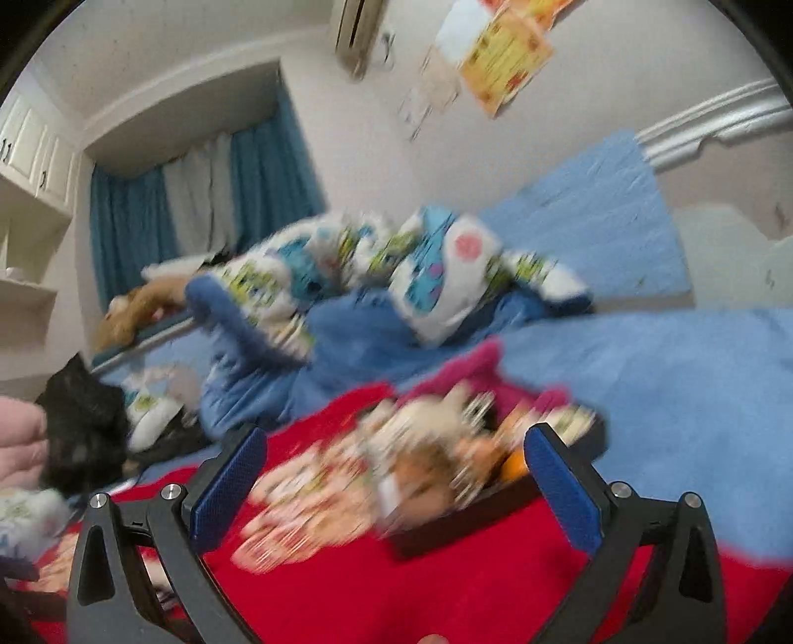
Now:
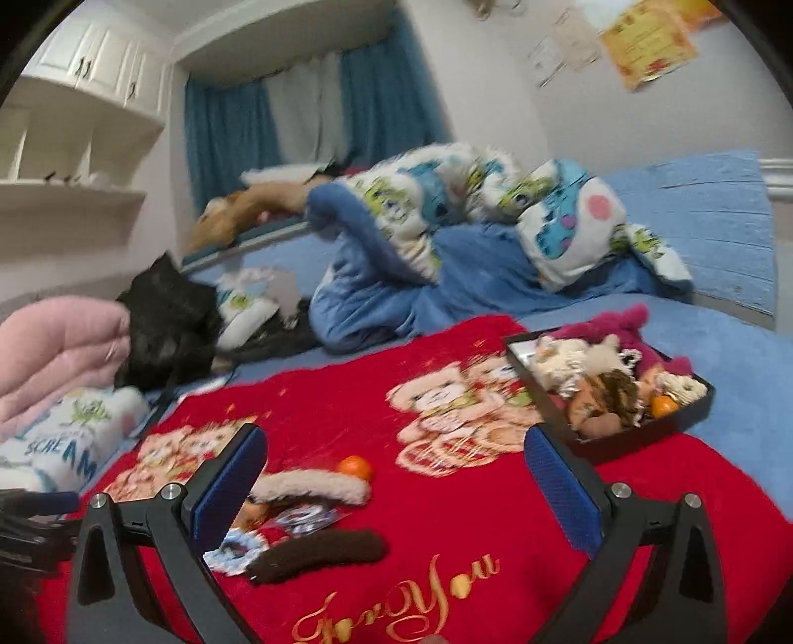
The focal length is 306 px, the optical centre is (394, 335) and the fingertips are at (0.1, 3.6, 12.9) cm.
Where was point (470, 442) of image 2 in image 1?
[299, 534]
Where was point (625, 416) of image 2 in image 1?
[448, 495]
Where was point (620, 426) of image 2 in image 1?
[442, 508]
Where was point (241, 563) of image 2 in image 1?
out of view
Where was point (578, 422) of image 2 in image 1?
[396, 507]
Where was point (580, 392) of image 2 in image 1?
[396, 470]
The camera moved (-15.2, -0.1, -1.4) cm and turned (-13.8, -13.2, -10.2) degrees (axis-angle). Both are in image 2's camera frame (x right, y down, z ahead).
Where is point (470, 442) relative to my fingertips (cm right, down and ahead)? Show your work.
Same point in image 1: (299, 534)
Lens distortion: too large to triangulate
Depth by eye ≈ 33.8 cm
Right of the camera ≈ 8.9 cm
Down from the camera ≈ 12.6 cm
Offset = (right, down, depth) − fingertips = (8.9, 12.6, 33.8) − (0.1, 3.6, 12.9) = (8.8, 9.0, 20.9) cm
If I closed now, would that point be between the fingertips? no
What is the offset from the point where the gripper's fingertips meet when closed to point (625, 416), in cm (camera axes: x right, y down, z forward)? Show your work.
Same point in image 1: (448, 495)
Lens distortion: too large to triangulate
Depth by eye ≈ 22.5 cm
Right of the camera ≈ 22.2 cm
Down from the camera ≈ 7.8 cm
Offset = (right, down, depth) − fingertips = (22.2, 7.8, 22.5) − (0.1, 3.6, 12.9) = (22.1, 4.2, 9.6) cm
If I closed now, would that point be between the fingertips? no
